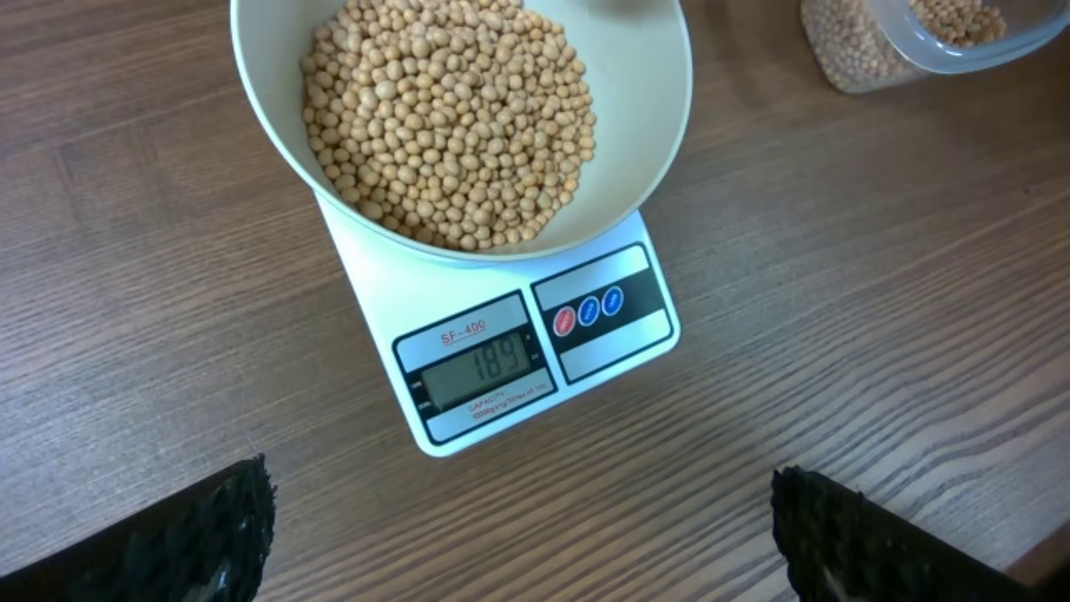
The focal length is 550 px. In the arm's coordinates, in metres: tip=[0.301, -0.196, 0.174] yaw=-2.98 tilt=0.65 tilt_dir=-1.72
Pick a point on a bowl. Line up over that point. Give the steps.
Bowl: at (656, 101)
Where the gripper would land: (453, 427)
Gap right in the picture ~ 0.075 m
Gap up in the picture ~ 0.139 m
Picture right, in the arm's axes = (cos(yaw), sin(yaw)) = (cos(-2.98), sin(-2.98)) = (-0.987, -0.161)
Picture up, in the arm's axes = (-sin(yaw), cos(yaw)) = (0.161, -0.987)
Move = gap right * picture right + gap up * picture up = 0.075 * (-0.987, -0.161) + 0.139 * (0.161, -0.987) = (-0.052, -0.149) m
New position = tip + move = (0.301, -0.196) + (-0.052, -0.149) = (0.249, -0.345) m
Length of the move = sqrt((-0.052)**2 + (-0.149)**2) = 0.158 m
Lined up before the move (within 0.02 m)? 0.158 >= 0.02, so no
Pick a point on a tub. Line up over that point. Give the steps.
Tub: at (912, 42)
Where the gripper would land: (453, 427)
Gap right in the picture ~ 0.239 m
Gap up in the picture ~ 0.207 m
Picture right, in the arm's axes = (cos(yaw), sin(yaw)) = (cos(-2.98), sin(-2.98)) = (-0.987, -0.161)
Picture up, in the arm's axes = (-sin(yaw), cos(yaw)) = (0.161, -0.987)
Move = gap right * picture right + gap up * picture up = 0.239 * (-0.987, -0.161) + 0.207 * (0.161, -0.987) = (-0.203, -0.243) m
New position = tip + move = (0.301, -0.196) + (-0.203, -0.243) = (0.098, -0.439) m
Length of the move = sqrt((-0.203)**2 + (-0.243)**2) = 0.317 m
Lined up before the move (within 0.02 m)? 0.317 >= 0.02, so no
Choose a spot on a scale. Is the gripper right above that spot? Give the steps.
Scale: at (504, 377)
Where the gripper would land: (453, 427)
Gap right in the picture ~ 0.024 m
Gap up in the picture ~ 0.024 m
Picture right, in the arm's axes = (cos(yaw), sin(yaw)) = (cos(-2.98), sin(-2.98)) = (-0.987, -0.161)
Picture up, in the arm's axes = (-sin(yaw), cos(yaw)) = (0.161, -0.987)
Move = gap right * picture right + gap up * picture up = 0.024 * (-0.987, -0.161) + 0.024 * (0.161, -0.987) = (-0.020, -0.028) m
New position = tip + move = (0.301, -0.196) + (-0.020, -0.028) = (0.281, -0.224) m
Length of the move = sqrt((-0.020)**2 + (-0.028)**2) = 0.034 m
Lined up (within 0.02 m)? 0.034 >= 0.02, so no
